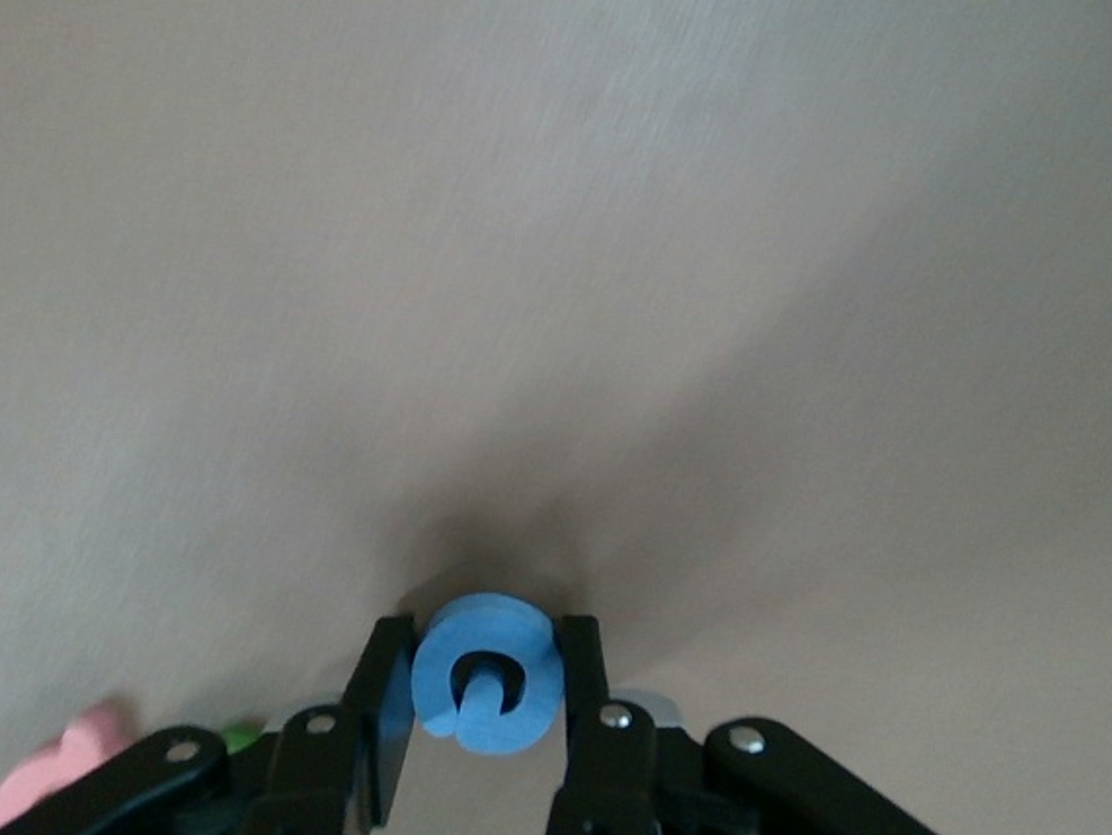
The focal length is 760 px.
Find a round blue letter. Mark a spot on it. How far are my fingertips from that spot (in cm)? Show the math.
Where the fingertips would meet: pixel (485, 656), depth ≈ 16.4 cm
Round blue letter: pixel (482, 677), depth ≈ 14.7 cm
Ahead = object depth − fingertip depth = 14.7 − 16.4 = -1.7 cm
Right of the fingertips ≈ 0.1 cm
Down from the fingertips ≈ -0.2 cm
Straight-line distance = √(ahead² + right² + down²) = √((-1.7)² + 0.1² + (-0.2)²) = 1.7 cm
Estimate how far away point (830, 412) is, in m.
0.157
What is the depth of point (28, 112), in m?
0.149
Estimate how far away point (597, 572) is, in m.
0.161
